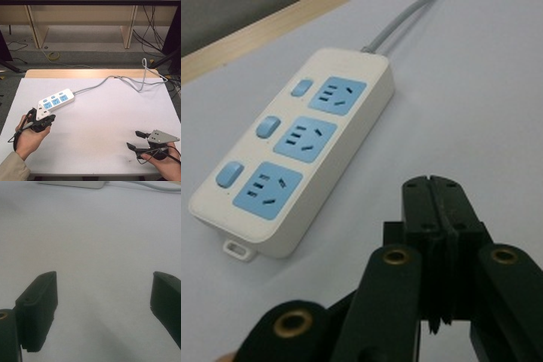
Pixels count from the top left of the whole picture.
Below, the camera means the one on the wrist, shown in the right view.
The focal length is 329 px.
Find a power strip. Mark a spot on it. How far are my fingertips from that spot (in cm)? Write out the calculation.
Where the fingertips would meet: at (430, 203), depth ≈ 11.4 cm
Power strip: at (297, 148), depth ≈ 21.4 cm
Ahead = object depth - fingertip depth = 21.4 - 11.4 = 10.0 cm
Right of the fingertips ≈ -7.8 cm
Down from the fingertips ≈ -2.9 cm
Total distance = √(ahead² + right² + down²) = √(10.0² + (-7.8)² + (-2.9)²) = 13.0 cm
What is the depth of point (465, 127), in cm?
24.4
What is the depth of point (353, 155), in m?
0.244
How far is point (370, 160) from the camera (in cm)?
24.0
